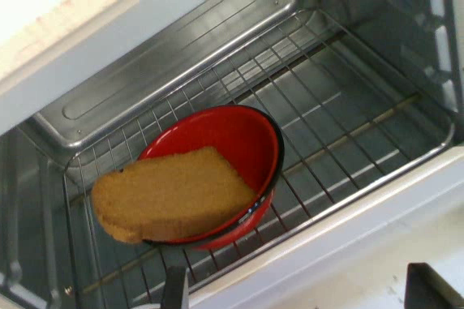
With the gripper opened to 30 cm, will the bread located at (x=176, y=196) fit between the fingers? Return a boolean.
true
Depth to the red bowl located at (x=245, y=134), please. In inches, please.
About 18 in from the camera.
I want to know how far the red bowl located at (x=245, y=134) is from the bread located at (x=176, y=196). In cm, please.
Estimated: 9 cm.
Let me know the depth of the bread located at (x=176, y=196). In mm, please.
Its depth is about 421 mm.
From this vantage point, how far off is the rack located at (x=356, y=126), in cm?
I'd estimate 48 cm.
